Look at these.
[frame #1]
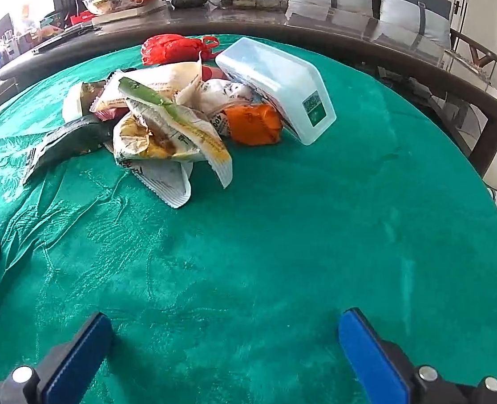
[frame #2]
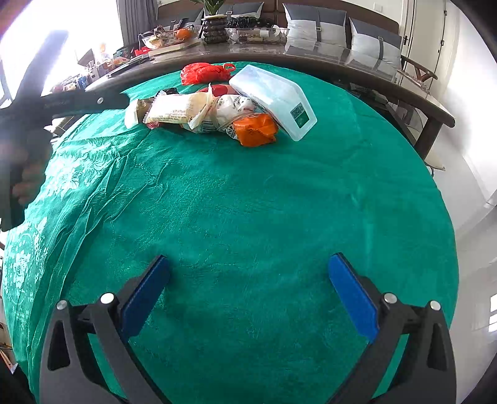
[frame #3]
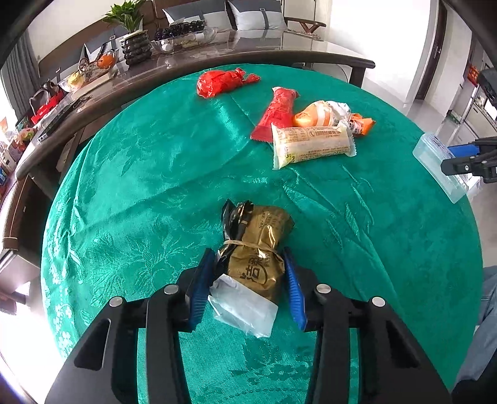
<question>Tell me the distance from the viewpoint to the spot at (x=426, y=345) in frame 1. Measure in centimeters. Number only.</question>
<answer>10</answer>
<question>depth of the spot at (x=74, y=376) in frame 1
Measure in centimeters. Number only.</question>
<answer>6</answer>
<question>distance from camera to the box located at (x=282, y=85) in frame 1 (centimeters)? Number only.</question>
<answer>16</answer>
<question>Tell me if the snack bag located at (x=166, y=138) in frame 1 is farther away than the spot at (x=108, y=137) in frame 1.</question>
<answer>No.</answer>
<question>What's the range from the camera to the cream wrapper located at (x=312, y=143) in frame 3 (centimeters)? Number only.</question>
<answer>17</answer>
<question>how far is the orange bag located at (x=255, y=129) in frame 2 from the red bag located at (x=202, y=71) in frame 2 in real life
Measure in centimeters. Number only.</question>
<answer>22</answer>
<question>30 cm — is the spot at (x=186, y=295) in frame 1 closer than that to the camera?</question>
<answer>Yes.</answer>
